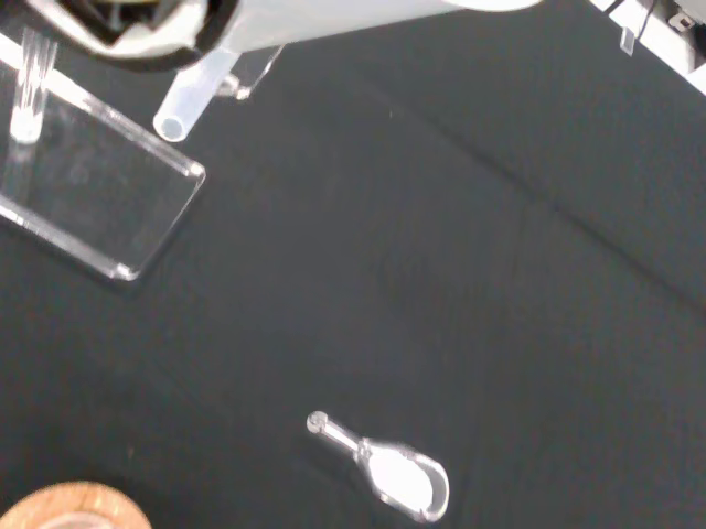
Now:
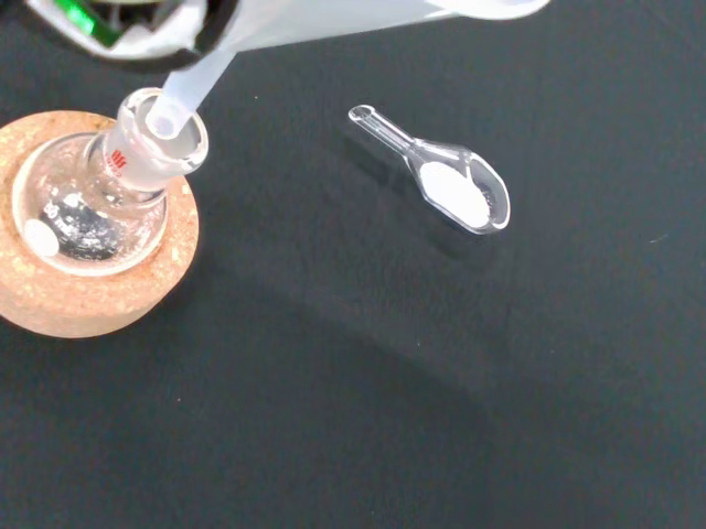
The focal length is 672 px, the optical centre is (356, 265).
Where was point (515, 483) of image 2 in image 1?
out of view
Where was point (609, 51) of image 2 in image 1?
[571, 304]
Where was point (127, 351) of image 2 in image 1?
out of view
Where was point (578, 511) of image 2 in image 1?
out of view
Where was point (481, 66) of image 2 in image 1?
[439, 345]
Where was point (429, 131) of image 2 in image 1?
[383, 419]
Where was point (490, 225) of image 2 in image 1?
[430, 511]
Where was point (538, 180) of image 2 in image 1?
[486, 451]
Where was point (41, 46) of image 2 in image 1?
[53, 406]
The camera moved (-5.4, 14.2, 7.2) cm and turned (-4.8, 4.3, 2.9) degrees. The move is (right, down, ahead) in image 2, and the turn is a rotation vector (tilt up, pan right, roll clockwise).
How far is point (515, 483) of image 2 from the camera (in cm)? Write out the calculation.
In image 1: out of view, so can't triangulate
Depth by eye ≈ 33.9 cm
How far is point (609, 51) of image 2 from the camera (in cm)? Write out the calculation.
In image 1: (571, 304)
Lens distortion: small
Corrected for the turn = (571, 304) rotated by (4.8, -4.3, -2.9) degrees = (517, 238)
Shift in y = 238 - 51 = 187 px
Pixels from centre = 238 - 265 = -27 px
Depth = (focal length * move down - pixels from centre * move ahead) / shift = (672 * 14.2 - (-27) * 7.2) / 187 = (9542.4 - (-194.4)) / 187 = 9736.8 / 187 = 52.1 cm
